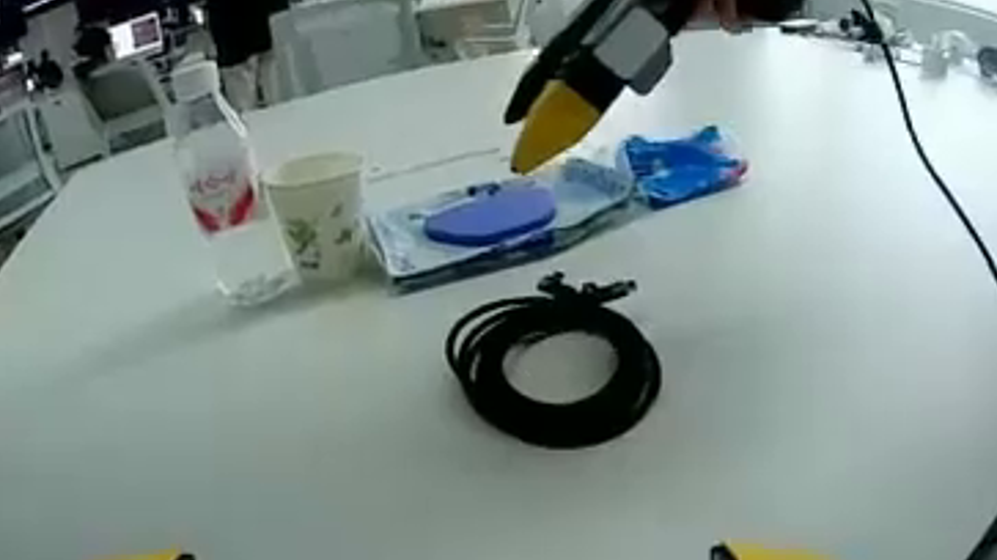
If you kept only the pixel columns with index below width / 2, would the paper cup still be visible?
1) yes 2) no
1
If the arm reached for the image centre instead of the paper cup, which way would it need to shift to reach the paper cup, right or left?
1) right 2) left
2
